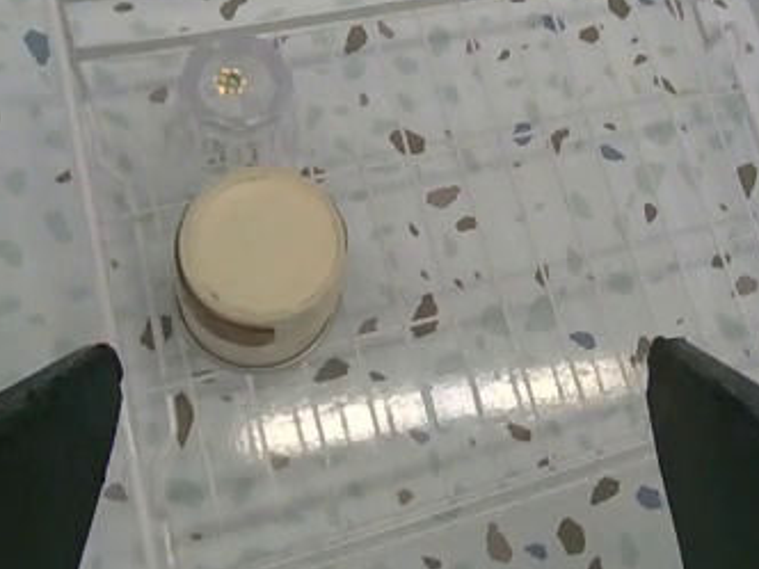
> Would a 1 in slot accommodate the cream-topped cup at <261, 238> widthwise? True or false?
false
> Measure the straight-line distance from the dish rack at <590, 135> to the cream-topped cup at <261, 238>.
~263 mm
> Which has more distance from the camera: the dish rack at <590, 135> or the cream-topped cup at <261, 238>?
Farther: the dish rack
